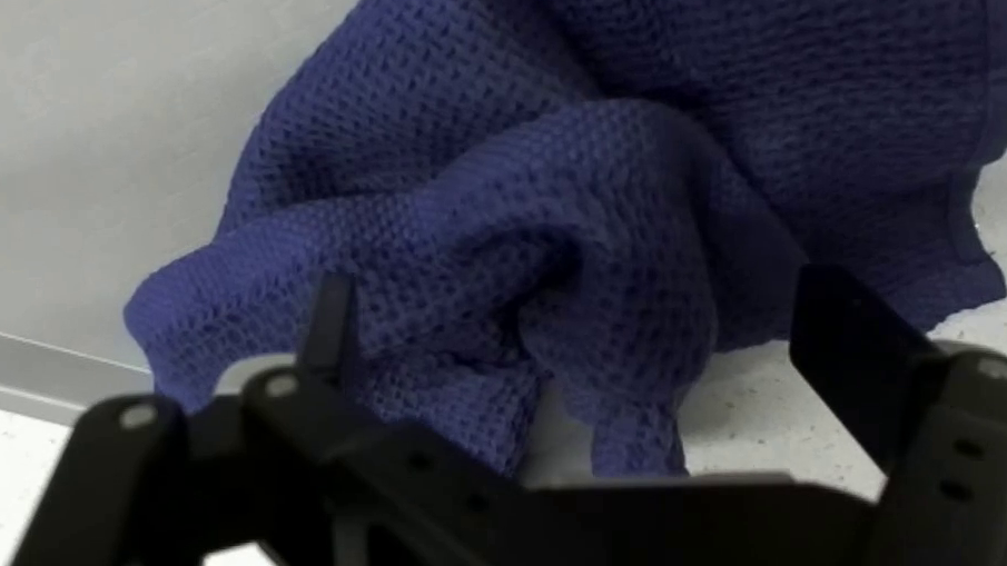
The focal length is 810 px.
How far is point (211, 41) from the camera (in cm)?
22.9
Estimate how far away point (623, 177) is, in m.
0.183
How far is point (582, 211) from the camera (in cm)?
18.4
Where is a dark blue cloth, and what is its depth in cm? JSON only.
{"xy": [641, 106], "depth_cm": 18.9}
